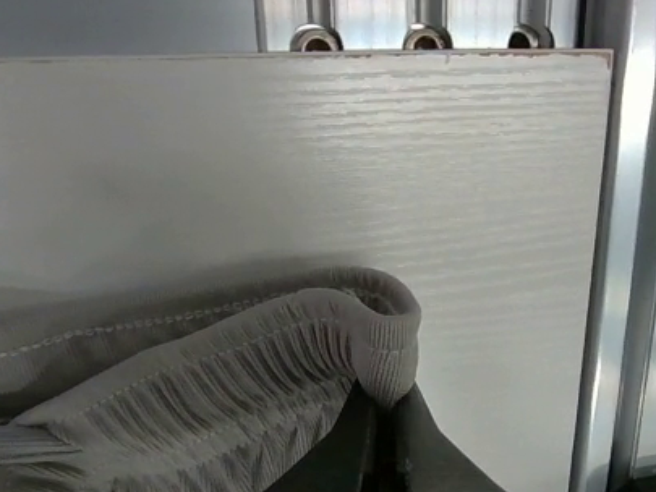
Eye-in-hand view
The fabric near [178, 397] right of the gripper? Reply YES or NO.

NO

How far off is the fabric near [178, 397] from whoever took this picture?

From the viewpoint of this photo, the fabric near [178, 397] is 158 millimetres away.

